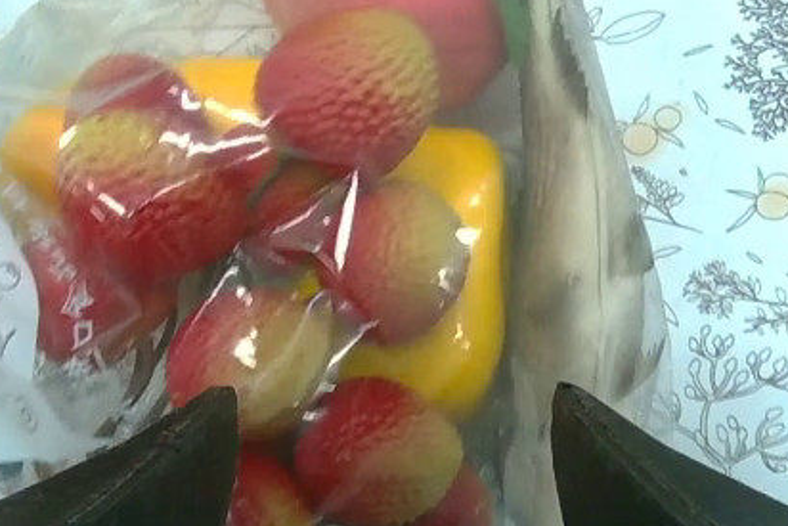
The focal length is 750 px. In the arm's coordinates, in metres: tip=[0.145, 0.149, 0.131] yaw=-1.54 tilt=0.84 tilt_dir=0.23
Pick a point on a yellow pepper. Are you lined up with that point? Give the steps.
Yellow pepper: pixel (482, 285)
Going straight down, the gripper lands at: (415, 387)
Error right in the picture ≈ 0.015 m
Error up in the picture ≈ 0.023 m
Picture right, in the arm's axes = (cos(yaw), sin(yaw)) = (cos(-1.54), sin(-1.54)) = (0.031, -1.000)
Picture up, in the arm's axes = (-sin(yaw), cos(yaw)) = (1.000, 0.031)
Move = error right × picture right + error up × picture up = 0.015 × (0.031, -1.000) + 0.023 × (1.000, 0.031) = (0.023, -0.014) m
New position = tip + move = (0.145, 0.149) + (0.023, -0.014) = (0.168, 0.135) m
Length of the move = √(0.023² + (-0.014)²) = 0.027 m
Lined up (within 0.02 m)? 0.027 ≥ 0.02, so no
